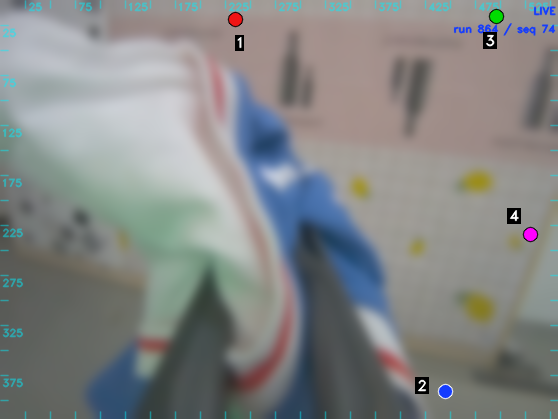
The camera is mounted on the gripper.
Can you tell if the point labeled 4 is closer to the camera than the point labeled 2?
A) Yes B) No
B) No

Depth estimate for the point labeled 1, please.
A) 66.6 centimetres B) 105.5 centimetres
A) 66.6 centimetres

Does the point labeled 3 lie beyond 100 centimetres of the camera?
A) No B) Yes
A) No

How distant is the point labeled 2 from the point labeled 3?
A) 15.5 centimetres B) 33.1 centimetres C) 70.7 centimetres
C) 70.7 centimetres

